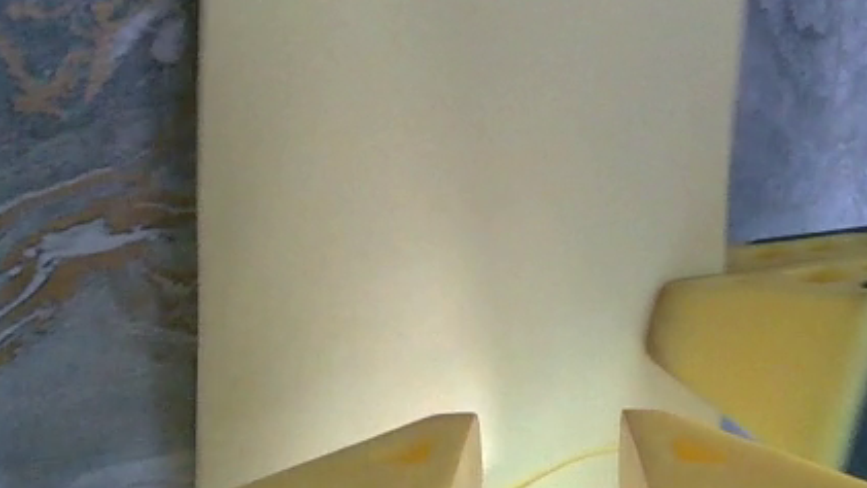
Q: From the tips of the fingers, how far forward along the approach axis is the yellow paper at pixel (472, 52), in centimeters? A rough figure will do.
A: About 4 cm.
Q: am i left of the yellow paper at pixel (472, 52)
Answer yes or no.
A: No.
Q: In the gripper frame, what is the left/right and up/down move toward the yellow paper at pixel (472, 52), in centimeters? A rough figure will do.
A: Left by 1 cm, up by 4 cm.
